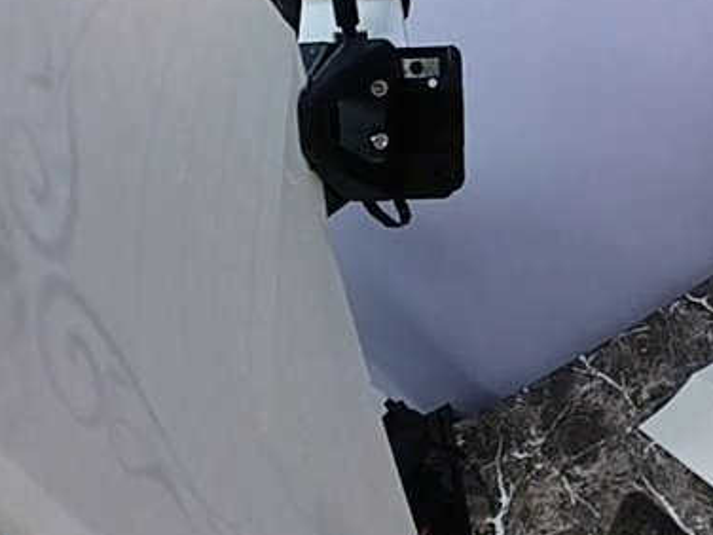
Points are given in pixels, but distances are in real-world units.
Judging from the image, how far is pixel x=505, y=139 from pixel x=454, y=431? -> Approximately 37.8 cm
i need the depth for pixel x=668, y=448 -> Approximately 56.8 cm
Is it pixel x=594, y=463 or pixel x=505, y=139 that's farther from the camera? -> Pixel x=505, y=139
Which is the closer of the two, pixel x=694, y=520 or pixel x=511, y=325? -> Pixel x=694, y=520
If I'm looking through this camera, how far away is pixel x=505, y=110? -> Approximately 75.7 cm
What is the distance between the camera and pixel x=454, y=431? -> Approximately 82.4 cm
